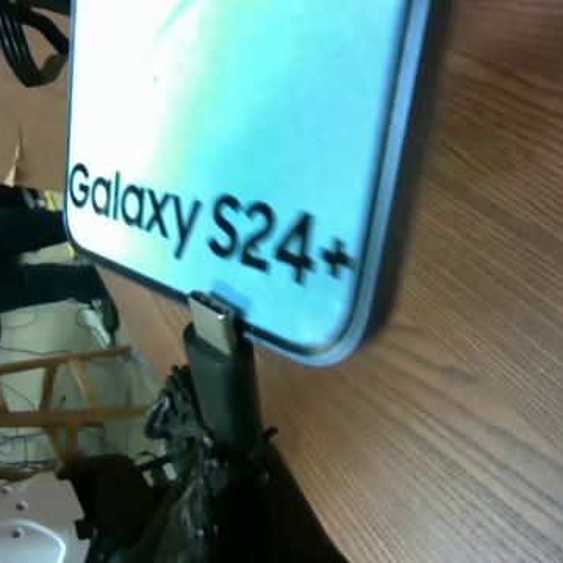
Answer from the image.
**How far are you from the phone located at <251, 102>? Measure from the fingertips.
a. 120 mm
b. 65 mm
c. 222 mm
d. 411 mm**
b. 65 mm

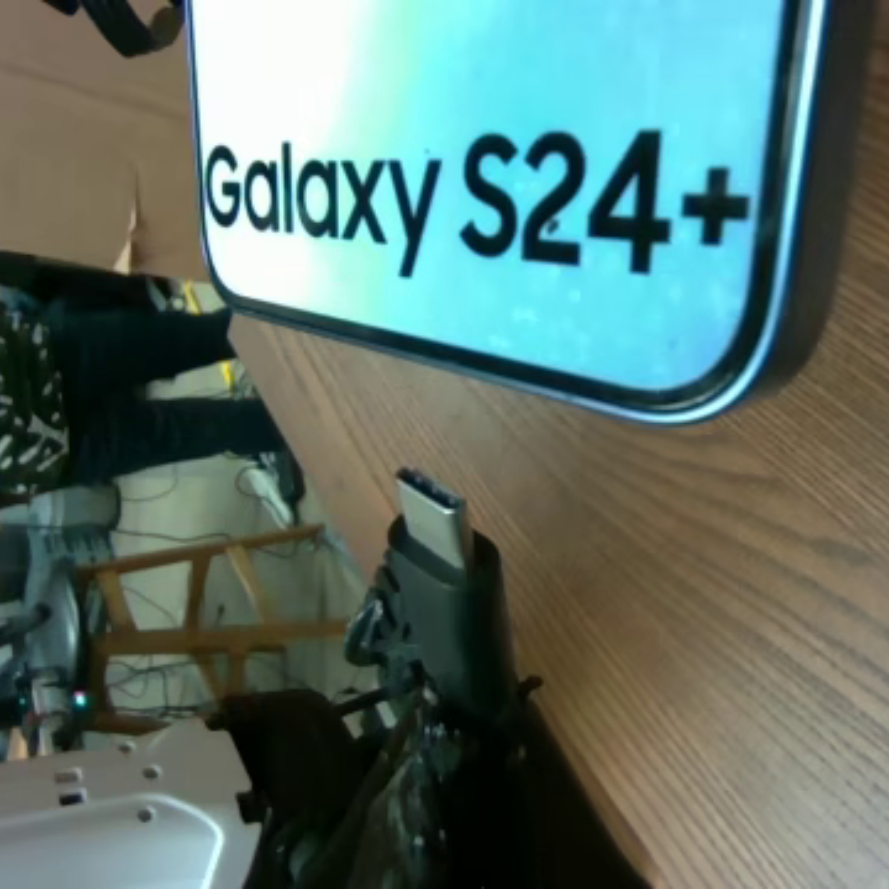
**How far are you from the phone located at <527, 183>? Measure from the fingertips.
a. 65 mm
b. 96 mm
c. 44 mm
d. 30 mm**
a. 65 mm

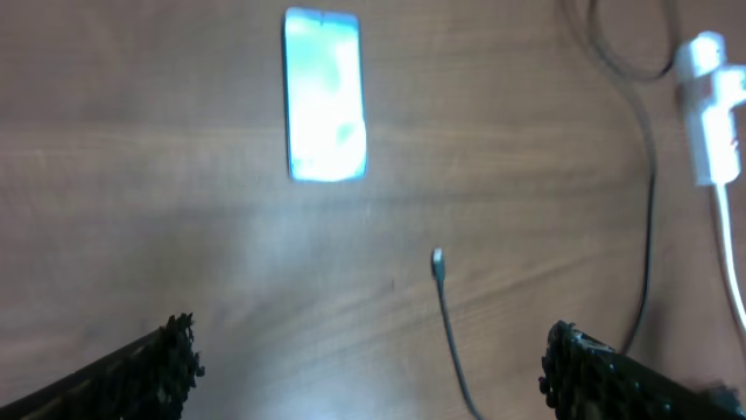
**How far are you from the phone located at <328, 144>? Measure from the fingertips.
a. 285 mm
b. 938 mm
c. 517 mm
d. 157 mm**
a. 285 mm

